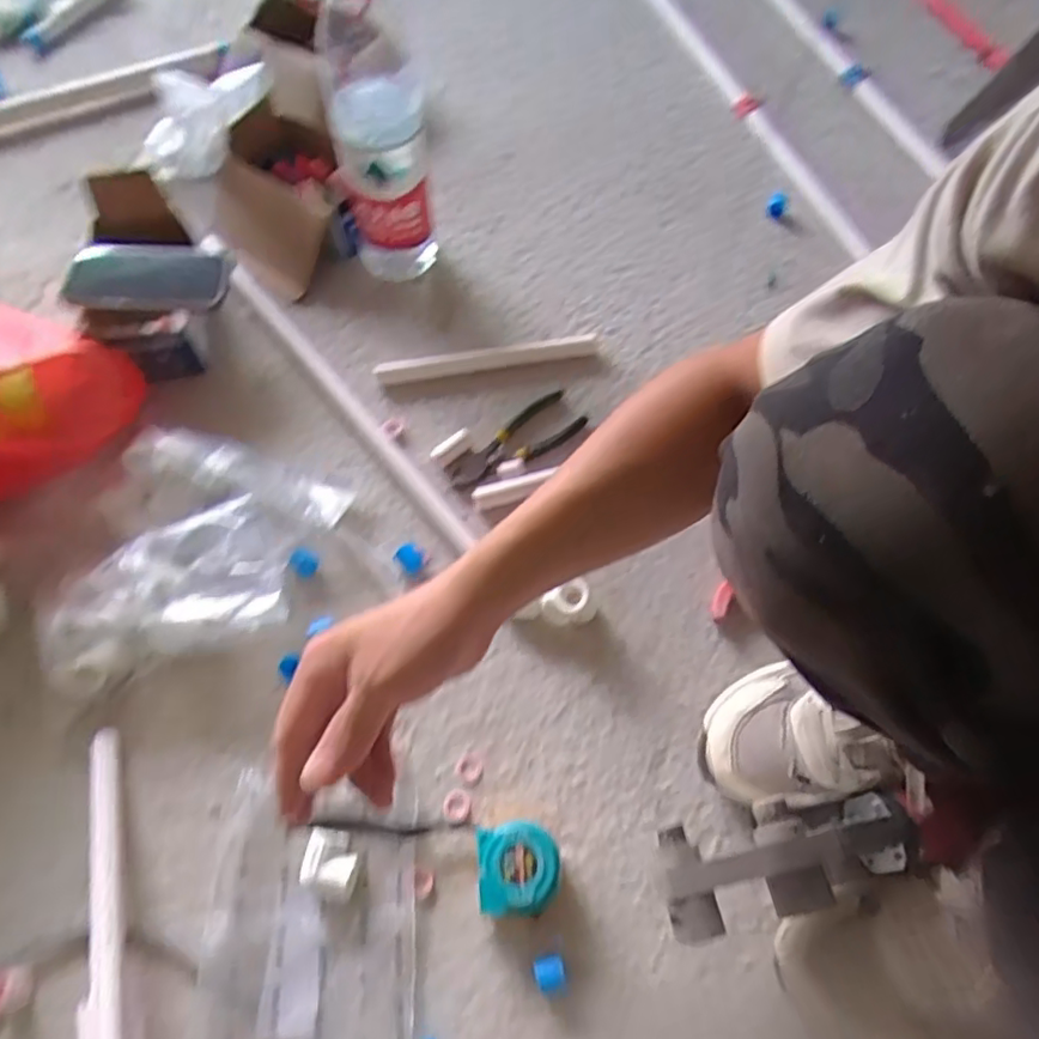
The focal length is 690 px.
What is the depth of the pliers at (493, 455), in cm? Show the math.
Edge pixels: (450, 481), (564, 394)
Actual size across the line of sight ≈ 14.7 cm
Apparent size = √((564 − 450)² + (481 − 394)²) = 143 px
Distance = focal length × actual size / apparent size = 690 × 14.7 / 143 = 70.9 cm
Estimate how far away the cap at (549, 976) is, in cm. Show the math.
Edge pixels: (550, 954), (550, 995)
Actual size across the line of sight ≈ 3.0 cm
Apparent size = 995 − 954 = 41 px
Distance = focal length × actual size / apparent size = 690 × 3.0 / 41 = 50.5 cm
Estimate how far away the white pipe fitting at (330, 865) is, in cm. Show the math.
Edge pixels: (330, 829), (330, 902)
Actual size across the line of sight ≈ 5.7 cm
Apparent size = 902 − 829 = 73 px
Distance = focal length × actual size / apparent size = 690 × 5.7 / 73 = 53.9 cm
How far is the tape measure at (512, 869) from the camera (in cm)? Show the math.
Edge pixels: (520, 818), (520, 916)
Actual size across the line of sight ≈ 7.5 cm
Apparent size = 916 − 818 = 98 px
Distance = focal length × actual size / apparent size = 690 × 7.5 / 98 = 52.8 cm
